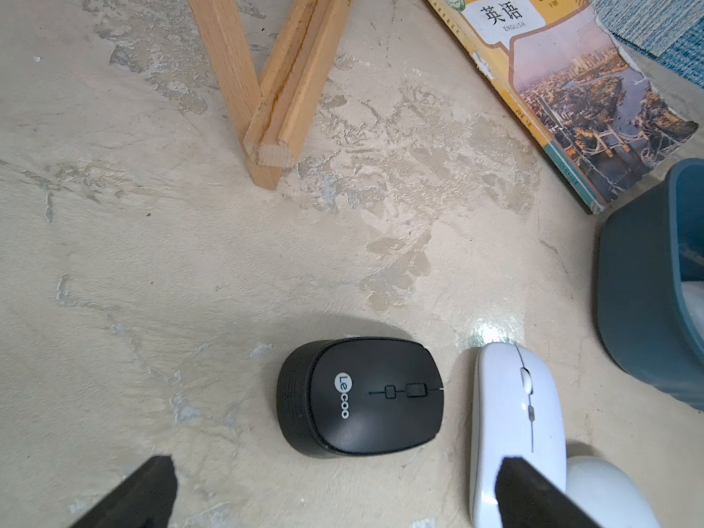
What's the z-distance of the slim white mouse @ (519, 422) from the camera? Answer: 19.5 centimetres
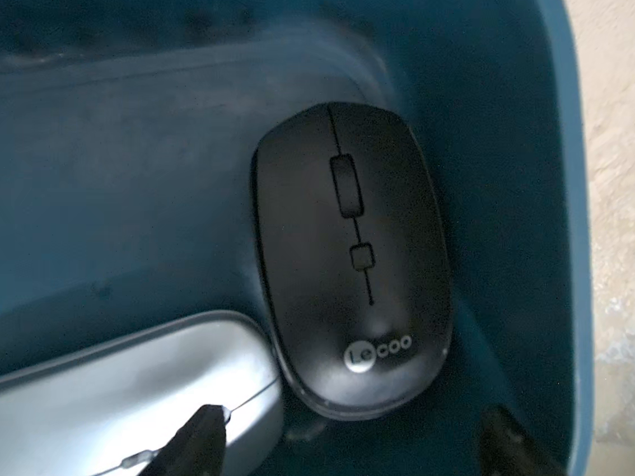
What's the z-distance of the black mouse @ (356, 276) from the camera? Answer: 10.9 centimetres
